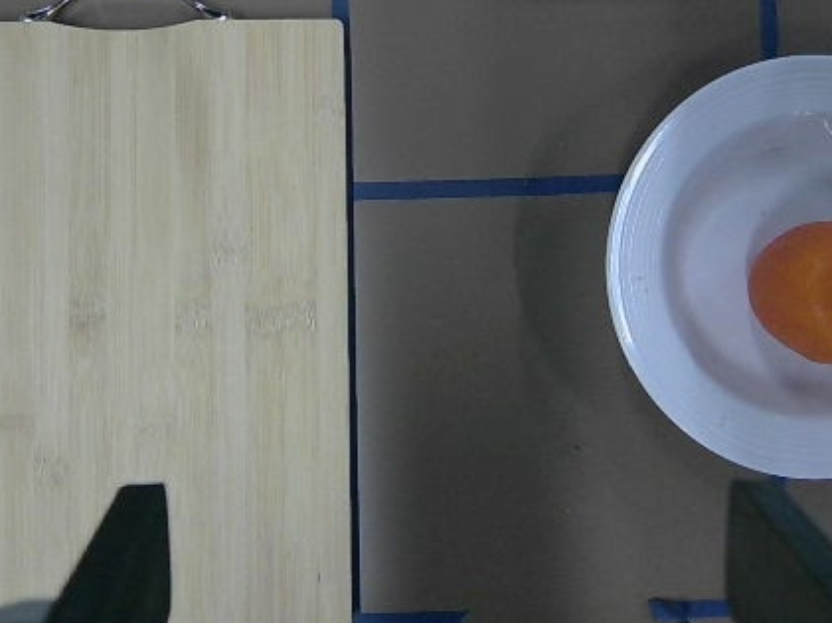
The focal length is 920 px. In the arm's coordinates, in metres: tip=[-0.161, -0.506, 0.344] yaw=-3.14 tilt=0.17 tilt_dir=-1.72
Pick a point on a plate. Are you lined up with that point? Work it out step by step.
Plate: pixel (801, 139)
Where the gripper would land: (381, 315)
Gap right in the picture ≈ 0.230 m
Gap up in the picture ≈ 0.094 m
Picture right, in the arm's axes = (cos(yaw), sin(yaw)) = (cos(-3.14), sin(-3.14)) = (-1.000, -0.002)
Picture up, in the arm's axes = (-sin(yaw), cos(yaw)) = (0.002, -1.000)
Move = gap right × picture right + gap up × picture up = 0.230 × (-1.000, -0.002) + 0.094 × (0.002, -1.000) = (-0.230, -0.094) m
Target = tip + move = (-0.161, -0.506) + (-0.230, -0.094) = (-0.391, -0.600) m
Length of the move = √((-0.230)² + (-0.094)²) = 0.248 m
Lined up (within 0.02 m)? 0.248 ≥ 0.02, so no
